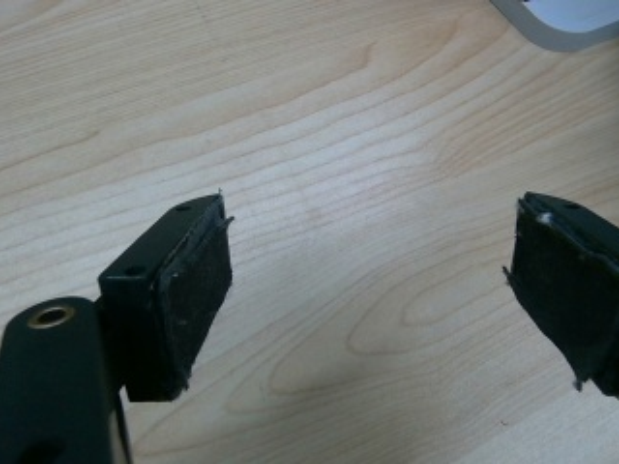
How far into the scene is the surface at (x=467, y=321), counting from the camera in centimetres? -> 14.9 centimeters
How far into the scene is the surface at (x=318, y=432), counting from the camera in centimetres? -> 13.6 centimeters
How far into the scene is the surface at (x=55, y=196), counting from the camera in centimetres? -> 17.6 centimeters
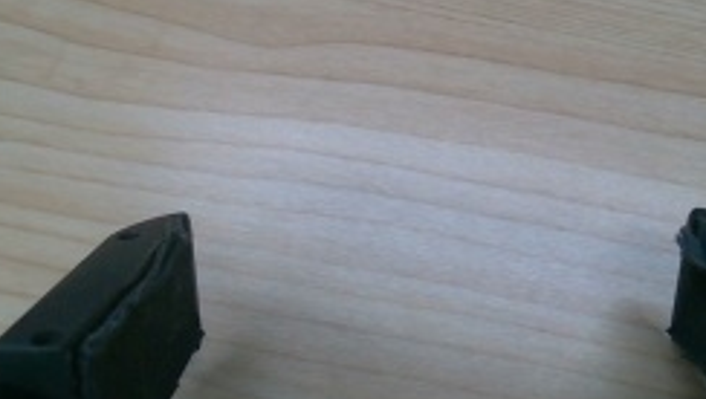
How far into the scene is the surface at (x=409, y=76), counting from the camera in centimetres? -> 13.6 centimeters
How far into the scene is the surface at (x=227, y=267), counting from the camera in centimetres? -> 11.6 centimeters
How far into the scene is the surface at (x=484, y=342), counting from the camera in centimetres? -> 10.6 centimeters
